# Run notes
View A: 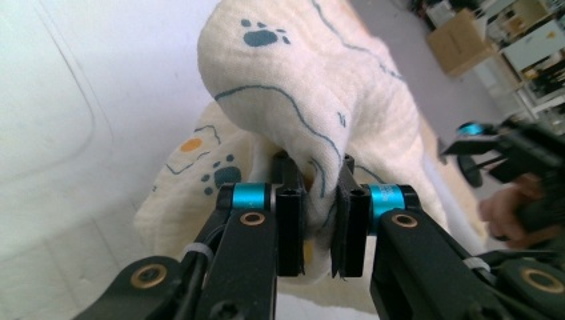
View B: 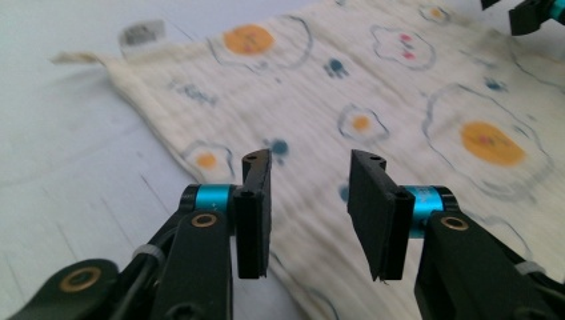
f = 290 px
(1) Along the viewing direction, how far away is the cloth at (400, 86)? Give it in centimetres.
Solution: 20.2
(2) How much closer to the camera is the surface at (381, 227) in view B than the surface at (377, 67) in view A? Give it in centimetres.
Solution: 3.8
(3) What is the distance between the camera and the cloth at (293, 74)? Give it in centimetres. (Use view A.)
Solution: 8.7
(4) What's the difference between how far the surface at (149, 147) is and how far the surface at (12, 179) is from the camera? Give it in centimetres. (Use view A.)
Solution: 4.1
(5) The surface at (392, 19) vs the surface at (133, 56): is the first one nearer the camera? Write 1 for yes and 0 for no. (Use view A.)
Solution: 0
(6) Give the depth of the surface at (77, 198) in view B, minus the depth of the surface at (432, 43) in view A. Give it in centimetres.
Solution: -248.8
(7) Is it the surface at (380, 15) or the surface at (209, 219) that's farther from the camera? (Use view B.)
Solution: surface at (380, 15)
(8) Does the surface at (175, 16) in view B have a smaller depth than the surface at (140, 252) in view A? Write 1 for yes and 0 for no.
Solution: 0
